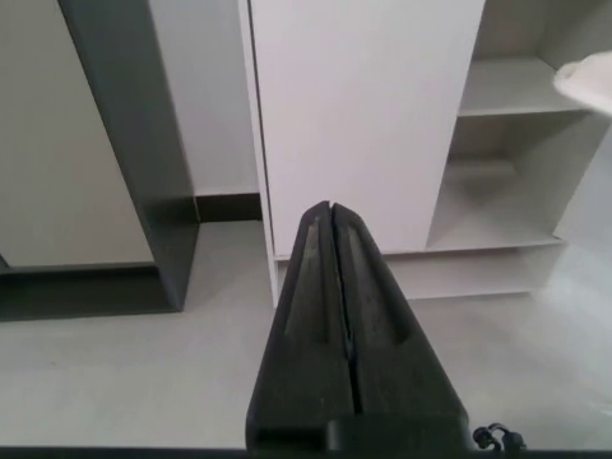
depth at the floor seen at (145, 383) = 75.8 cm
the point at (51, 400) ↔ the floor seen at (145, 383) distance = 16.7 cm
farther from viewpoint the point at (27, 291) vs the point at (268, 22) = the point at (27, 291)
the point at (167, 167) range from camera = 84.5 cm
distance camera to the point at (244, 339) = 82.3 cm
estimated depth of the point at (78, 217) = 69.1 cm
